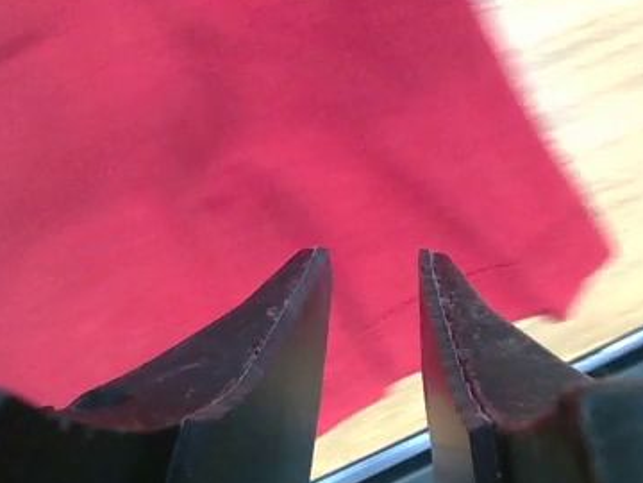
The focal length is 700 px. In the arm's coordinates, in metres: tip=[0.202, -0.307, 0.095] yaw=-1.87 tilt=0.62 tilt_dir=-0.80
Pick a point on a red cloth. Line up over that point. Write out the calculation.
Red cloth: pixel (154, 43)
Going straight down, the gripper lands at: (301, 156)
Offset right in the picture ≈ -0.040 m
Offset up in the picture ≈ 0.037 m
Picture right, in the arm's axes = (cos(yaw), sin(yaw)) = (cos(-1.87), sin(-1.87)) = (-0.295, -0.956)
Picture up, in the arm's axes = (-sin(yaw), cos(yaw)) = (0.956, -0.295)
Move = offset right × picture right + offset up × picture up = -0.040 × (-0.295, -0.956) + 0.037 × (0.956, -0.295) = (0.047, 0.027) m
Target = tip + move = (0.202, -0.307) + (0.047, 0.027) = (0.249, -0.280) m
Distance to move = √(0.047² + 0.027²) = 0.054 m
Lined up before moving (within 0.02 m)? 0.054 ≥ 0.02, so no
